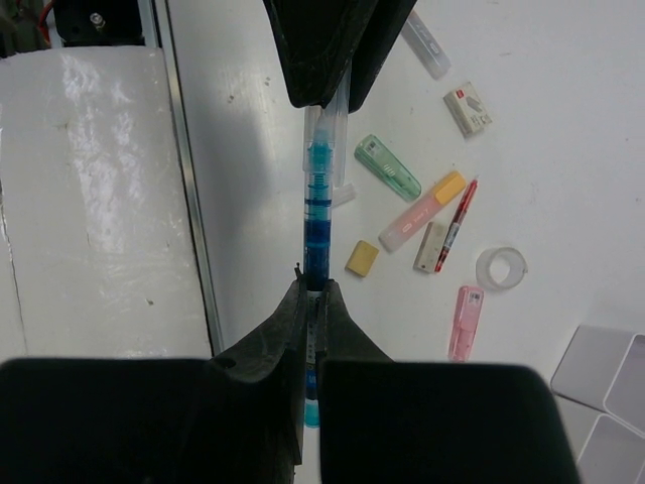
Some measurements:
Seen from the camera, the spot at pixel (507,158) lies at a depth of 0.469 m.
Measured point to point, the spot at pixel (53,256) and the spot at pixel (350,91) are 0.327 m apart.
As for the spot at pixel (53,256) and the spot at pixel (350,91), the farther away is the spot at pixel (53,256).
The spot at pixel (621,86) sits 0.525 m from the camera.
The spot at pixel (154,28) lies at roughly 0.372 m from the camera.
Between the spot at pixel (621,86) and the spot at pixel (507,158), the distance is 0.218 m.
